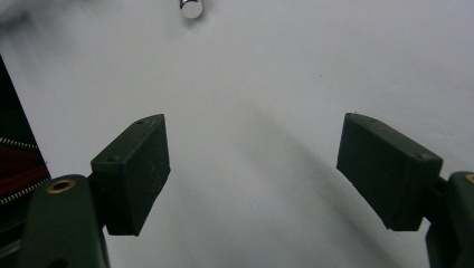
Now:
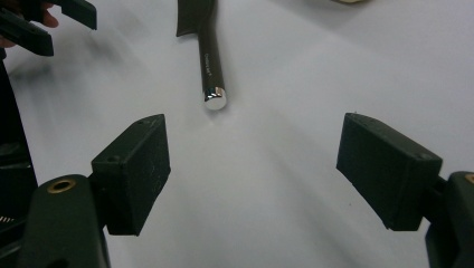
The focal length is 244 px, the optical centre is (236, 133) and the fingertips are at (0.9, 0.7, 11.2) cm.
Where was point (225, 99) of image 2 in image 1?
[201, 5]
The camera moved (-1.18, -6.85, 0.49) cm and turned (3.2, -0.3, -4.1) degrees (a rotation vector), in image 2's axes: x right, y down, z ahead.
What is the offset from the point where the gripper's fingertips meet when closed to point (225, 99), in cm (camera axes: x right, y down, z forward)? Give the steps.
Match in image 1: (201, 5)
Lens distortion: small
Without the rotation = (201, 5) rotated by (-3.2, 0.3, 4.1) degrees = (212, 20)
Shift in y = 20 - 99 = -79 px
Pixels from centre = 20 - 133 = -113 px
Depth = (focal length * move down - pixels from centre * move ahead) / shift = (244 * (-6.85) - (-113) * 0.49) / (-79) = (-1671.4 - (-55.37)) / (-79) = -1616.03 / (-79) = 20.5 cm
Right of the camera = (x - centre x) * depth / focal length = (225 - 236) * 20.5 / 244 = -0.9 cm
Down from the camera = (y - centre y) * depth / focal length = (99 - 133) * 20.5 / 244 = -2.9 cm
From the fingertips = (right, down, depth) - fingertips = (-0.9, -2.9, 20.5) - (0.9, 0.7, 11.2) = (-1.8, -3.6, 9.3) cm
Between the fingers? no
